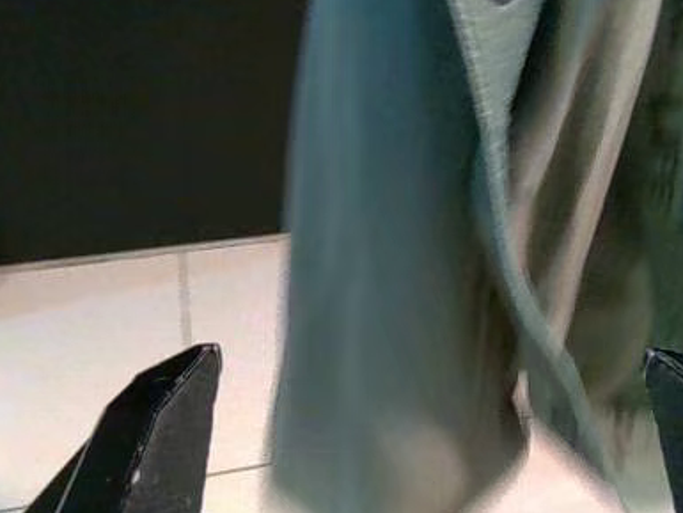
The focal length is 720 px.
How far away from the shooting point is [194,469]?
0.099 meters

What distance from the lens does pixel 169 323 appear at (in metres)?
1.089

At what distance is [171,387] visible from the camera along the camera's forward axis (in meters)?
0.095

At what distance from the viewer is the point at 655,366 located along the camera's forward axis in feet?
0.349

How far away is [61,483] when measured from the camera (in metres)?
0.082

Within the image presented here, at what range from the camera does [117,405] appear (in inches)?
3.65

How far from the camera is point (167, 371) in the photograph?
3.97 inches
